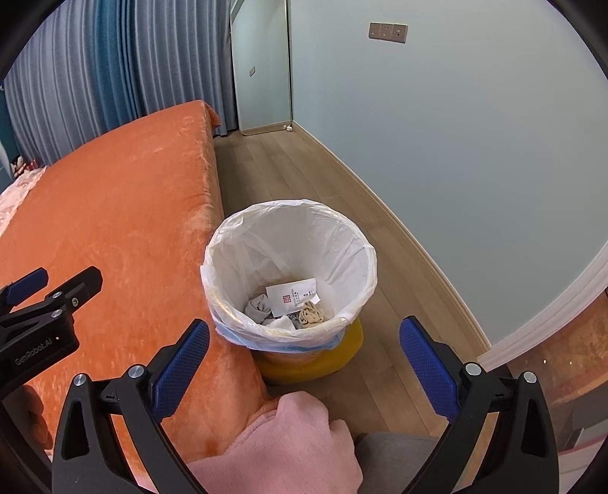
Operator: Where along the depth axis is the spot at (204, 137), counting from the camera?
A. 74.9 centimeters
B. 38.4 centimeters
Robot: A
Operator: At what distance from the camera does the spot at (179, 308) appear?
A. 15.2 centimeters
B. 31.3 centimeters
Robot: B
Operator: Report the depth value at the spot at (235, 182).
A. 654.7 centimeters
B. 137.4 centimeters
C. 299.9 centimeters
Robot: B
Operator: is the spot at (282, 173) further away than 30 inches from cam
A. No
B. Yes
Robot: B
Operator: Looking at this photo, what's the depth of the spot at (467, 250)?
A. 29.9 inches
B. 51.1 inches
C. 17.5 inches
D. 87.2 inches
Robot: A
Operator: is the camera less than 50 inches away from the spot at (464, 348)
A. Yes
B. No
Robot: A
